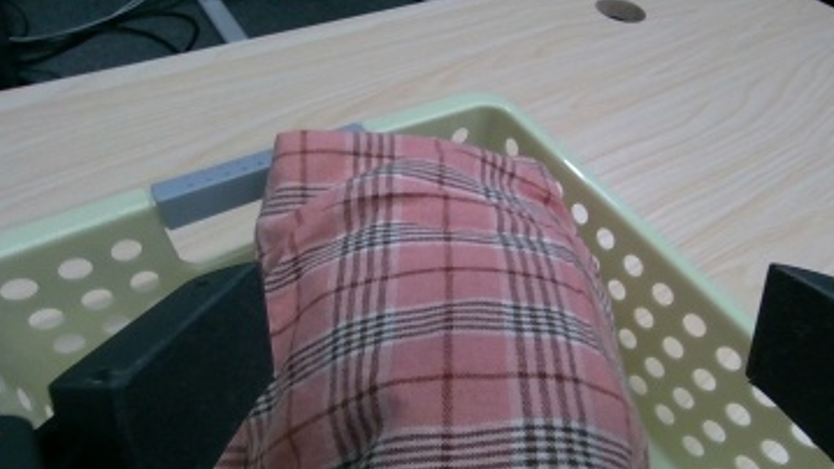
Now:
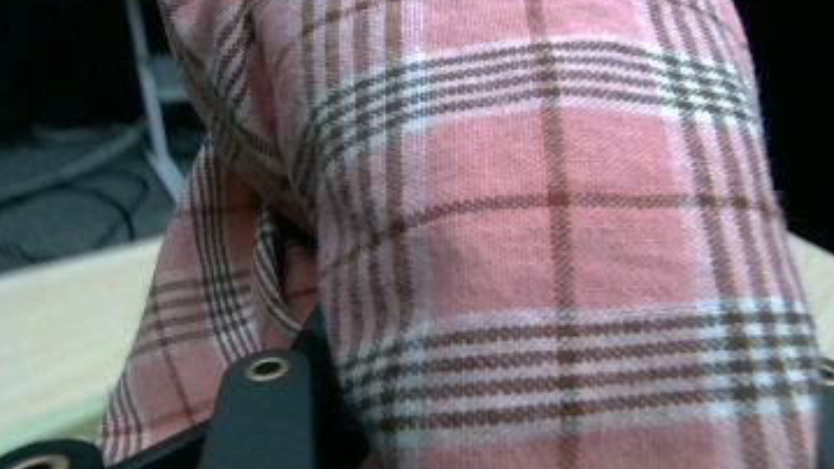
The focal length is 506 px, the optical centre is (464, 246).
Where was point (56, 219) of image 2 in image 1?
[115, 62]
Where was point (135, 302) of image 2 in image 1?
[189, 113]
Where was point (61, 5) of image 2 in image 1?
out of view
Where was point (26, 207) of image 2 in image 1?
[85, 49]
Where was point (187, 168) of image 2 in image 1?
[236, 8]
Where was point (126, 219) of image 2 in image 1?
hidden
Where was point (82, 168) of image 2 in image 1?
[132, 7]
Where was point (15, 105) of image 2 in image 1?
out of view
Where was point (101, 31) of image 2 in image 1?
out of view
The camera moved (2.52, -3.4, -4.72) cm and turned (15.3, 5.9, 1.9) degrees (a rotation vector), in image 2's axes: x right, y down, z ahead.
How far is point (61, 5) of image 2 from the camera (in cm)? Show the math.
Match in image 1: out of view, so can't triangulate
Depth by eye ≈ 170.2 cm
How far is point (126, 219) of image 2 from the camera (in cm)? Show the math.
Match in image 1: hidden, so can't triangulate
Depth by eye ≈ 160.7 cm
